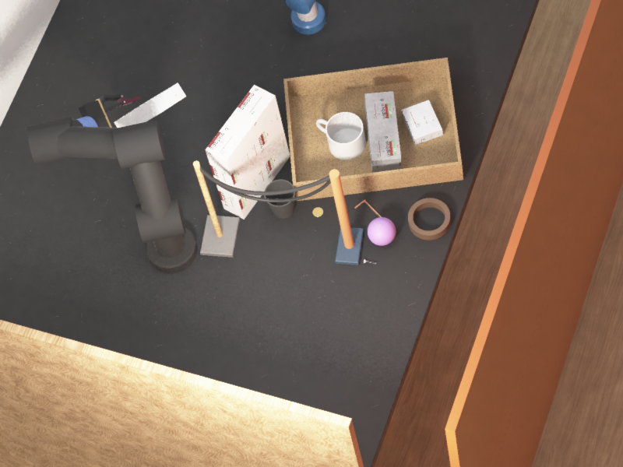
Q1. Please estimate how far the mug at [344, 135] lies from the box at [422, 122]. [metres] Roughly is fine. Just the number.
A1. 0.2

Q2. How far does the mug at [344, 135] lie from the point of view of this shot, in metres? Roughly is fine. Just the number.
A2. 5.0

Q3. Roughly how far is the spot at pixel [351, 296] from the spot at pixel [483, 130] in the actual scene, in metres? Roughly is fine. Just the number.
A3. 0.5

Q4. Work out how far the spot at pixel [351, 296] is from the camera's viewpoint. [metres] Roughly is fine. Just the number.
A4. 4.8

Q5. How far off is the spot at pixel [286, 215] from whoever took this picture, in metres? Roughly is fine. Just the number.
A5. 4.9

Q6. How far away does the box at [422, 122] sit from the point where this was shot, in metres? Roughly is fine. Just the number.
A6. 4.9

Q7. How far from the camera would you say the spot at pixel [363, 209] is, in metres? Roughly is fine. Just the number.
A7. 4.9

